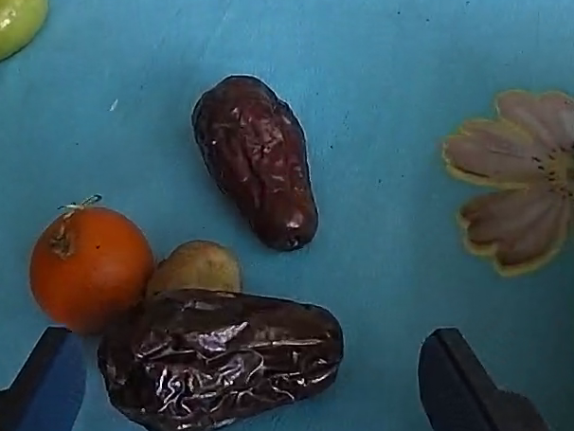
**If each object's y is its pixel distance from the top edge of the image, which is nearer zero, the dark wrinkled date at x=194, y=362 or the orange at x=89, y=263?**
The orange

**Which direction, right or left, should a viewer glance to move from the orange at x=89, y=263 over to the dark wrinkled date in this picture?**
Right

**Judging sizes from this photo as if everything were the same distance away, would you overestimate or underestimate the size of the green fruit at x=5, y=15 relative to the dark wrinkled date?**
Underestimate

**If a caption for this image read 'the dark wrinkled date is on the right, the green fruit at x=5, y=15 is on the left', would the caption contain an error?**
No

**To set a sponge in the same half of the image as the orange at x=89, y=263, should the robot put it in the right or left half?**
Left

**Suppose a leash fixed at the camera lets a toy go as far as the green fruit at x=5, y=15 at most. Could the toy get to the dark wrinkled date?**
Yes

